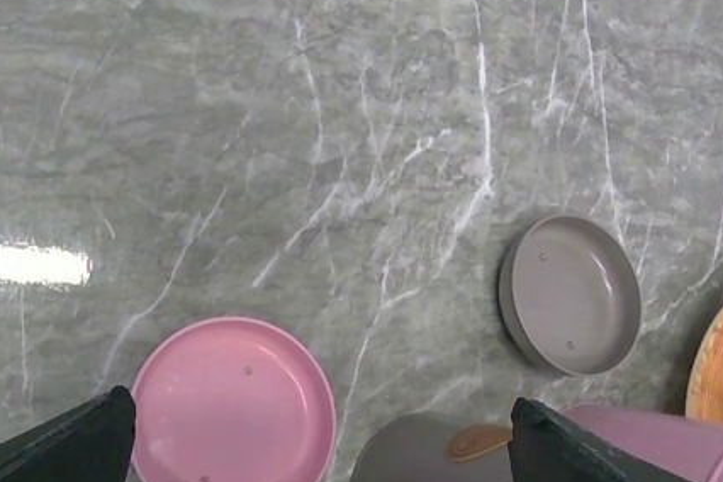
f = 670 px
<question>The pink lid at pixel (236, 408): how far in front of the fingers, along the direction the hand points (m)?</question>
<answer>0.121 m.</answer>
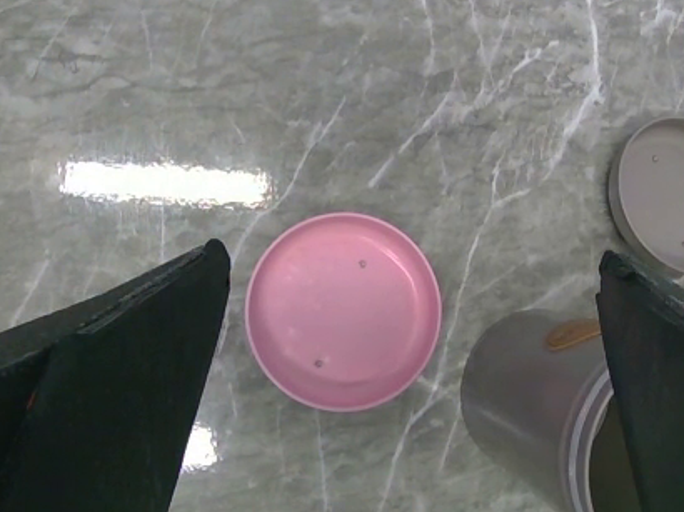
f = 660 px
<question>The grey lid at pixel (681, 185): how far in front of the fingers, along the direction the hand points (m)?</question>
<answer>0.219 m.</answer>
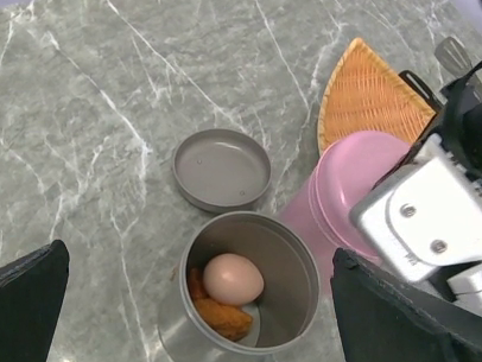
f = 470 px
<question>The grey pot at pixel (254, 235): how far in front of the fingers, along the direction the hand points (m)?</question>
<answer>0.150 m.</answer>
